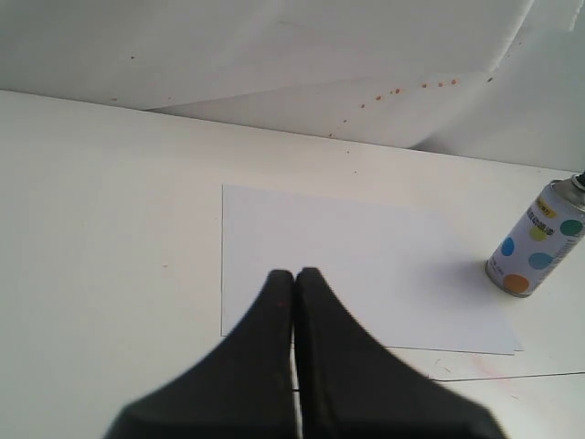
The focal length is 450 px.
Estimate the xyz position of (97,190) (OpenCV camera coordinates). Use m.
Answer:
(-0.206, -0.009, 0.479)

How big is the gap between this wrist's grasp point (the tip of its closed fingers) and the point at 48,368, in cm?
28.9

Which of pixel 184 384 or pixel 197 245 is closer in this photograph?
pixel 184 384

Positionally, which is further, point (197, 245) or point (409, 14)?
point (409, 14)

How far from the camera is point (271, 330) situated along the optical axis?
84mm

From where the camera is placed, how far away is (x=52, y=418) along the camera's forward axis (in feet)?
1.00

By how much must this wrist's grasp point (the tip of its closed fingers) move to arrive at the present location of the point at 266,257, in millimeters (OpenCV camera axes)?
(-28, 30, 354)

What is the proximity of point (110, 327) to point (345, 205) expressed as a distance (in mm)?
322

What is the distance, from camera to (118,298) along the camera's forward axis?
0.39 m

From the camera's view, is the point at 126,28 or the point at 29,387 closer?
the point at 29,387

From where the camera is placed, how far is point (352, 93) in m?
0.66

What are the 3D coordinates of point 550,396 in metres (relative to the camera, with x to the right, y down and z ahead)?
(0.250, 0.190, 0.438)

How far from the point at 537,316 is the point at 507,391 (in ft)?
0.43

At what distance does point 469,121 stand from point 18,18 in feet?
2.13

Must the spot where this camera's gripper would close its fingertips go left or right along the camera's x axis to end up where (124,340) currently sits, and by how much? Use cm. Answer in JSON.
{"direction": "left", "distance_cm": 13.4}

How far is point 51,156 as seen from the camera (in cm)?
50.1

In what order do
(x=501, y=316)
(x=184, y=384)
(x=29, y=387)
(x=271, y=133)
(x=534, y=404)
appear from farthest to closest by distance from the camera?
(x=271, y=133) > (x=501, y=316) > (x=534, y=404) > (x=29, y=387) > (x=184, y=384)

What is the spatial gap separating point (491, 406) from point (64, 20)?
60.4 centimetres

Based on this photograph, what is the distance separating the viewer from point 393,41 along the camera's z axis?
611 millimetres

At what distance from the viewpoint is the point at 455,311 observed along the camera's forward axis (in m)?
0.49

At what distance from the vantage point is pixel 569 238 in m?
0.48

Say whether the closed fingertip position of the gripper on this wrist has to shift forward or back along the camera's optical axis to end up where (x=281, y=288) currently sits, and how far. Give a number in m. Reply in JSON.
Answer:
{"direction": "back", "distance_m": 0.017}

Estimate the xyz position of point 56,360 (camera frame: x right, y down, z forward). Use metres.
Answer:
(-0.173, 0.119, 0.335)

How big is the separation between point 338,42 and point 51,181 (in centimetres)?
38.7

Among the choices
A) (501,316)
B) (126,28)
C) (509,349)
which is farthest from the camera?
(126,28)

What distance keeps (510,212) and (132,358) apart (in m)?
0.58

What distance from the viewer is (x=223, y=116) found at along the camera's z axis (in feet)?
2.14
